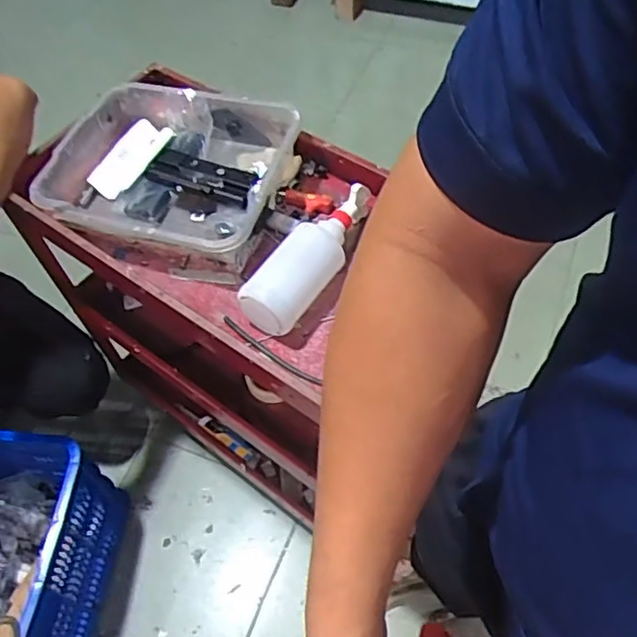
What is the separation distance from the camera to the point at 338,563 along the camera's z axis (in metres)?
0.353

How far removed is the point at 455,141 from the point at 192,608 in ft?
3.955

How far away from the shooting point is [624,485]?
0.255 metres

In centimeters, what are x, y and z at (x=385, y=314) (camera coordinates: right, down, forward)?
(3.3, -0.2, 31.6)

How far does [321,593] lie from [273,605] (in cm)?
96.1

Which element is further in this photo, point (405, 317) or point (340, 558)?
point (340, 558)

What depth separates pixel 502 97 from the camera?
0.825 feet

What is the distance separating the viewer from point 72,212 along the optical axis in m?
0.885

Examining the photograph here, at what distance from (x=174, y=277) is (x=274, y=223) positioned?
6.46 inches

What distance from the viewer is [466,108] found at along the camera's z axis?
262 mm

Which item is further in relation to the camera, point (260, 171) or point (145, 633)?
point (145, 633)

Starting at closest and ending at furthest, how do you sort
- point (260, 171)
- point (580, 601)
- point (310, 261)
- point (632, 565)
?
point (632, 565)
point (580, 601)
point (310, 261)
point (260, 171)

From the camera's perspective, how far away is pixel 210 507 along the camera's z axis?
4.445 ft

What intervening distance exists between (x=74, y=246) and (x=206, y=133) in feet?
0.933

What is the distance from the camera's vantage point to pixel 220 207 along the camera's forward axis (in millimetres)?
914

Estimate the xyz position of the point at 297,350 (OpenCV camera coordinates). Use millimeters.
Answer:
(-26, 41, 809)

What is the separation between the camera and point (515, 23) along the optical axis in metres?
0.246

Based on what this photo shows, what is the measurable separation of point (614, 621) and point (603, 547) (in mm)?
30

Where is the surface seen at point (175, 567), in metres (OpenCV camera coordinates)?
(-0.292, 0.507, 1.290)

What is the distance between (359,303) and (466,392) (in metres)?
0.075

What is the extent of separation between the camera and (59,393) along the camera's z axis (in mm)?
1310

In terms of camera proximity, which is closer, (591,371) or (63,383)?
(591,371)

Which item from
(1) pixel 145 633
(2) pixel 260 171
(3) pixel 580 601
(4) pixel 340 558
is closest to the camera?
(3) pixel 580 601
